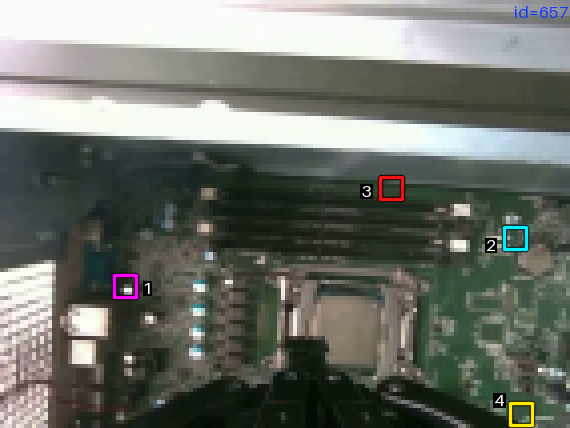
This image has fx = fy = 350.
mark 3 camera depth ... 0.222 metres
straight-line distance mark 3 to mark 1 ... 0.181 metres
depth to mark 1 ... 0.226 metres
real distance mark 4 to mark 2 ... 0.113 metres
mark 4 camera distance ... 0.224 metres
